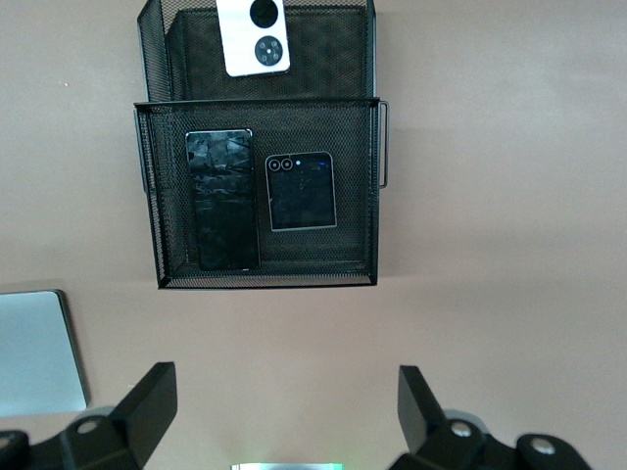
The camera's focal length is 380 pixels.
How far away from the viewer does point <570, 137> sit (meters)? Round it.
Approximately 0.53 meters.
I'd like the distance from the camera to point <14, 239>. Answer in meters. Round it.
Approximately 0.57 meters.
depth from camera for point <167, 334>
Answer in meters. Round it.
Approximately 0.60 meters.
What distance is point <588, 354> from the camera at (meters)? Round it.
Approximately 0.61 meters.
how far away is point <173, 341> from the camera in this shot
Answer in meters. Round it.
Approximately 0.61 meters.
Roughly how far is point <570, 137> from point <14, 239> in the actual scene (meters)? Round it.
Approximately 0.83 meters.
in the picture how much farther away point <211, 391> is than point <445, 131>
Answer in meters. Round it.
Approximately 0.10 meters.
